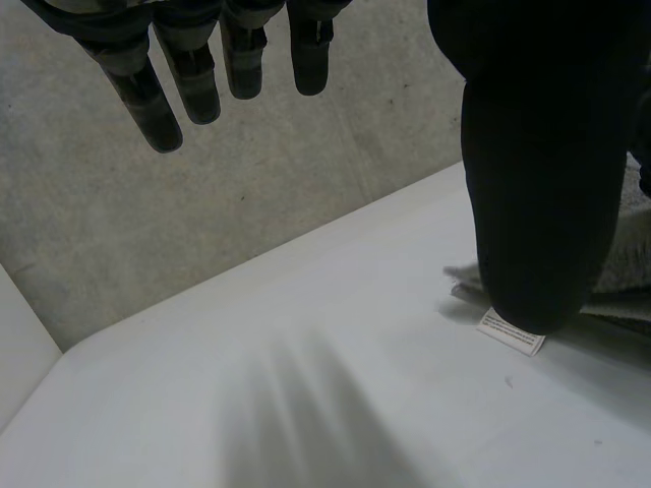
[request] Who's closer to the camera, pixel column 411, row 317 or pixel column 330, row 70?
[reply] Pixel column 411, row 317
[request] Pixel column 173, row 344: how much farther than pixel column 90, row 429, in inches?
[reply] 4.3 inches
[request] Can you tell how far pixel column 227, row 210 is from the camera, in inches?
[reply] 26.0 inches
[request] Find out if pixel column 269, row 149 is farther than 40 inches from the camera
Return a boolean.
[reply] False
[request] Compute the depth of pixel column 432, row 333 in camera coordinates. (Unit: inches)
[reply] 11.4 inches
